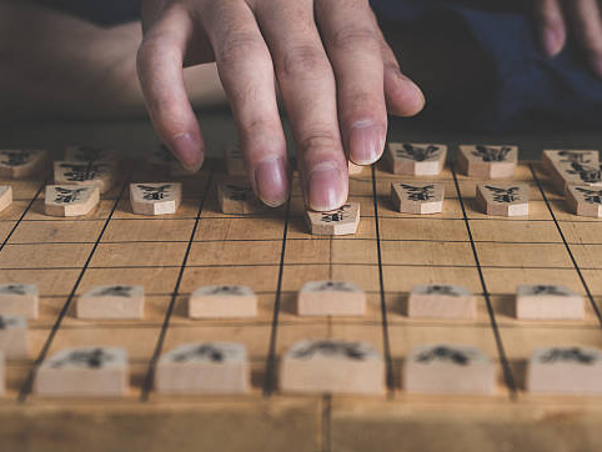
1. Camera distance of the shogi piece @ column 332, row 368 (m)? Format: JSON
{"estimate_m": 0.342}
